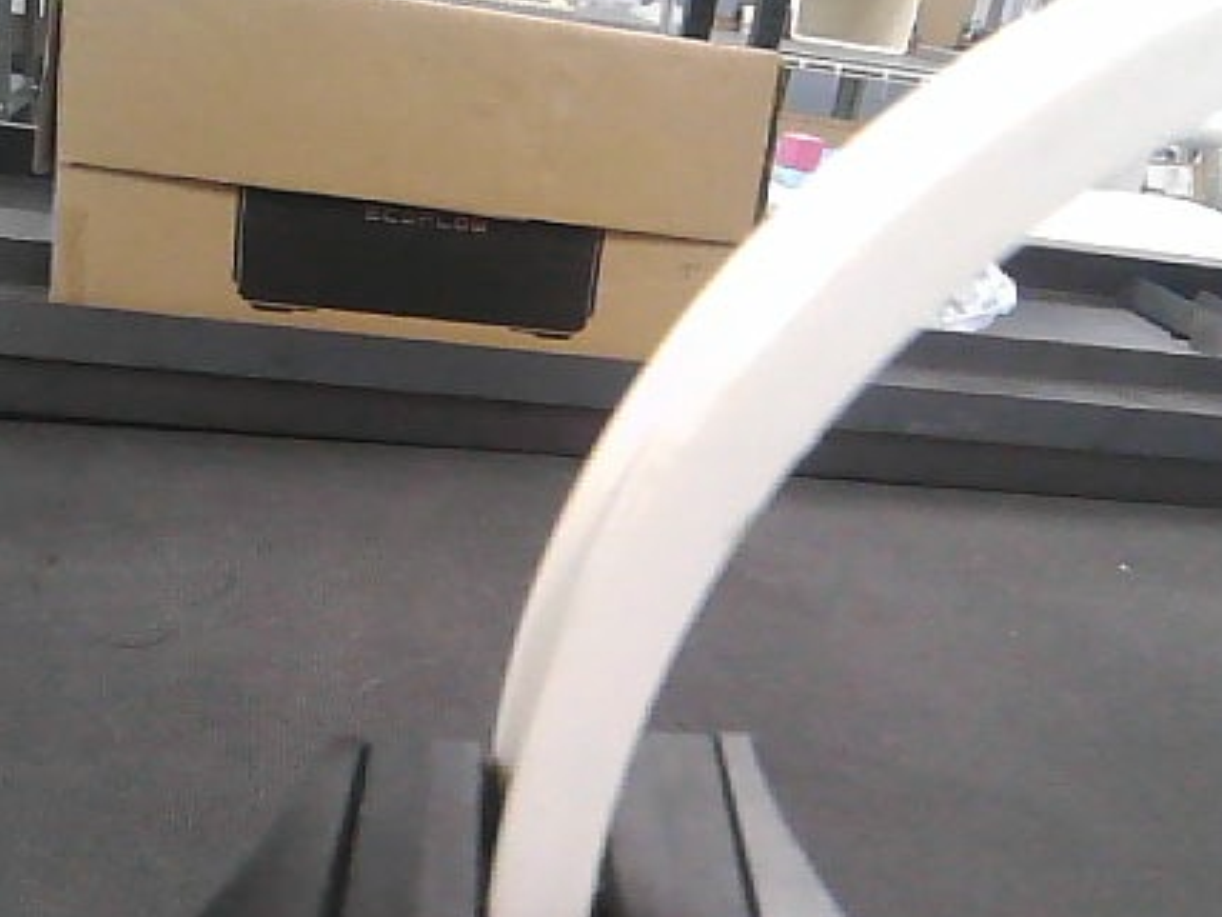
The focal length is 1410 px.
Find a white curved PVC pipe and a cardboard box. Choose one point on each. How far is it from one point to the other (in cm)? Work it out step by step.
White curved PVC pipe: at (1163, 41), depth ≈ 8.4 cm
Cardboard box: at (301, 155), depth ≈ 88.3 cm
Gap in the image plane ≈ 22.5 cm
Depth gap = 88.3 - 8.4 = 79.9 cm
Distance = √(gap in the image plane² + depth gap²) = √(22.5² + 79.9²) = 83.0 cm
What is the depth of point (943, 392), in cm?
98.1
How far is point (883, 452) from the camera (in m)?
0.996
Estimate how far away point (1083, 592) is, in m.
0.887
